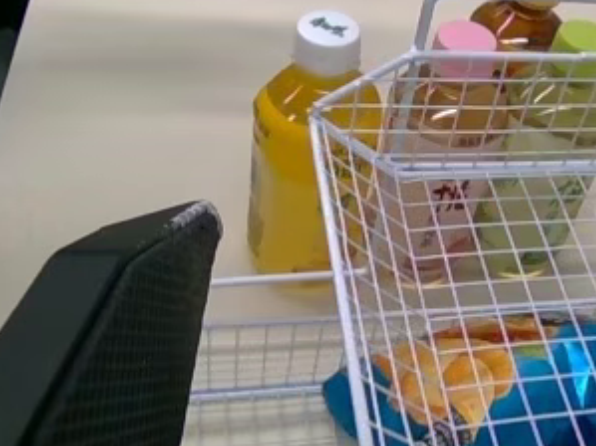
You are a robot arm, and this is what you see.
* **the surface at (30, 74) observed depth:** 22.7 inches
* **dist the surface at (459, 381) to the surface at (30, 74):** 15.5 inches
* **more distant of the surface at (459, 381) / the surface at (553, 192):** the surface at (553, 192)
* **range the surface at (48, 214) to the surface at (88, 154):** 2.1 inches
